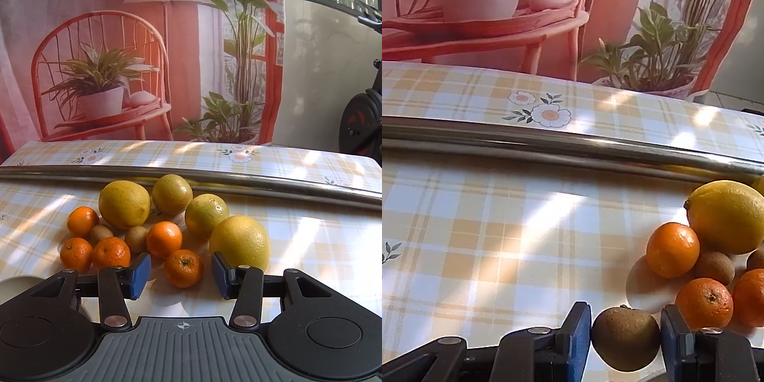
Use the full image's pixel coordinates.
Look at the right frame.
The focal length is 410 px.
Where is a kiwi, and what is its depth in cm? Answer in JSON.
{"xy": [625, 339], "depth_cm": 13.7}
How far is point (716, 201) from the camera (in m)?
0.29
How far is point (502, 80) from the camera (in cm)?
40.9
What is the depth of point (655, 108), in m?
0.44
